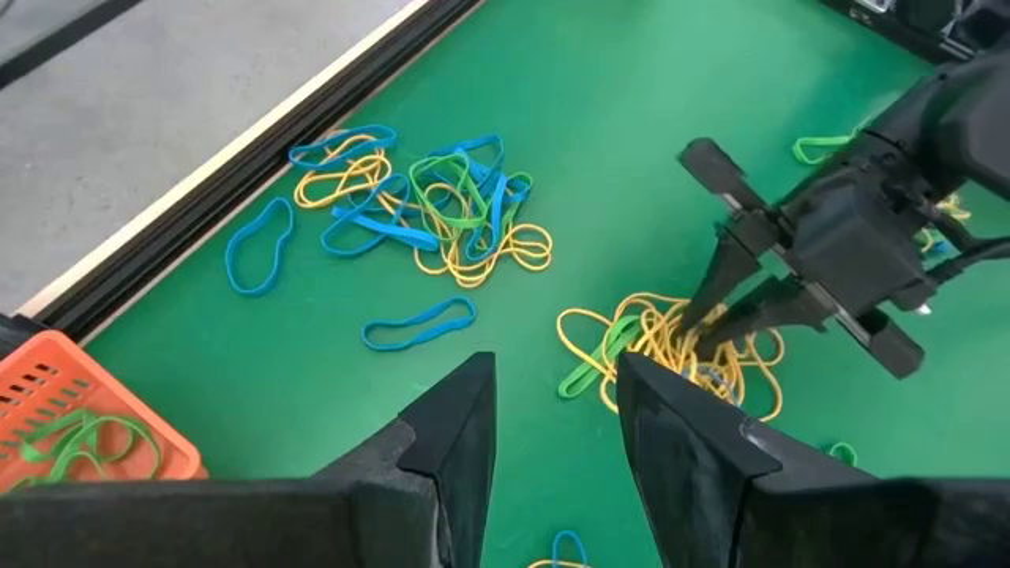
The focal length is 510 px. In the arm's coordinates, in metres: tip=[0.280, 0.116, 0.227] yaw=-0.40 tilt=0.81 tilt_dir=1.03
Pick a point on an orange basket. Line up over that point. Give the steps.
Orange basket: pixel (79, 426)
Spot straight below the gripper: (473, 480)
Error right in the picture ≈ -0.226 m
Error up in the picture ≈ 0.024 m
Picture right, in the arm's axes = (cos(yaw), sin(yaw)) = (cos(-0.40), sin(-0.40)) = (0.921, -0.389)
Picture up, in the arm's axes = (-sin(yaw), cos(yaw)) = (0.389, 0.921)
Move = error right * picture right + error up * picture up = -0.226 * (0.921, -0.389) + 0.024 * (0.389, 0.921) = (-0.199, 0.110) m
Goal = tip + move = (0.280, 0.116) + (-0.199, 0.110) = (0.081, 0.226) m
Distance to move = sqrt((-0.199)^2 + 0.110^2) = 0.227 m
Lined up to begin with (within 0.02 m)? 0.227 >= 0.02, so no
